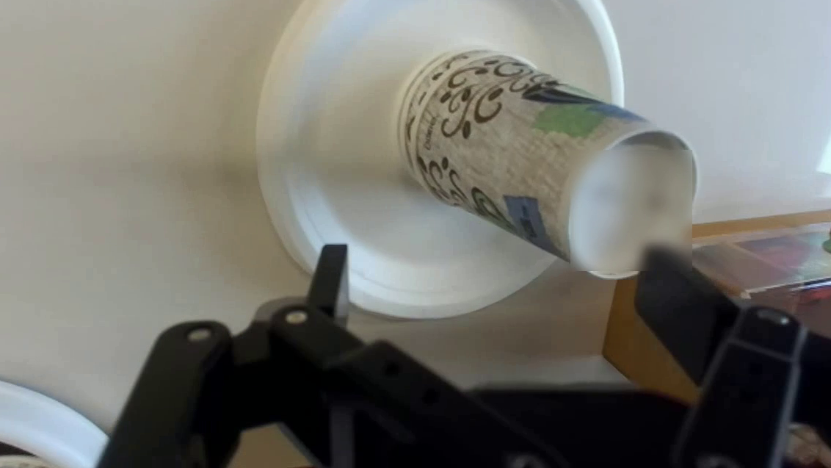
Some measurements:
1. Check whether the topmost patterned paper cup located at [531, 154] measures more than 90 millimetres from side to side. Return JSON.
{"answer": false}
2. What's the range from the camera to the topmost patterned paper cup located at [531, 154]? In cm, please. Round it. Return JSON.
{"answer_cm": 21}
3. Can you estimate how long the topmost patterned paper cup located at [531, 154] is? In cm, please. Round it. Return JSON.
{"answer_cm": 16}
